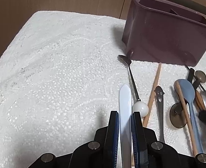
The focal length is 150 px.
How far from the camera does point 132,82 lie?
0.787ft

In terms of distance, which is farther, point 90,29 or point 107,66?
point 90,29

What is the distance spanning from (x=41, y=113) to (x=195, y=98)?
0.246 metres

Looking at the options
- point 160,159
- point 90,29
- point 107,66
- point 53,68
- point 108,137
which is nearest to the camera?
point 160,159

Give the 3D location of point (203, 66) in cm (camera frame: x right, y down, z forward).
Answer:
(24.8, -4.1, 31.6)

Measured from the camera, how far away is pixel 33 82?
210mm

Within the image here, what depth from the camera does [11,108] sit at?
175mm

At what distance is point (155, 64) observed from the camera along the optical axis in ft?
0.940

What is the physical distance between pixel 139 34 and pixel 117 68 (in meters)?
0.069

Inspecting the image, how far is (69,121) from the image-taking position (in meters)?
0.183

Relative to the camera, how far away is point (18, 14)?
0.374 meters

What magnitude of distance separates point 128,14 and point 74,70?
153mm

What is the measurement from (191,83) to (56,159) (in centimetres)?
27.6

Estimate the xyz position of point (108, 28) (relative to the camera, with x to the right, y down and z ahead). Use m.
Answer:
(0.010, -0.132, 0.349)

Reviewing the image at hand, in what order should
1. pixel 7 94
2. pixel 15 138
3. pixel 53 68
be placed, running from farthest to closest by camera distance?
pixel 53 68, pixel 7 94, pixel 15 138

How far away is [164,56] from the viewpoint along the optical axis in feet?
0.914

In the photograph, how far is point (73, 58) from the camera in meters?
0.259

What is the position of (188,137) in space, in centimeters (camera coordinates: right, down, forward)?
(12.2, 8.0, 18.6)

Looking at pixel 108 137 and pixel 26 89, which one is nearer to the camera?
pixel 108 137

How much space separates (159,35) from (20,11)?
1.287 feet

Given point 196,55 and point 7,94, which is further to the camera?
point 196,55

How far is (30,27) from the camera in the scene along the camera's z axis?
0.304 m

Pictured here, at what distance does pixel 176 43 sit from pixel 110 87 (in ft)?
0.504
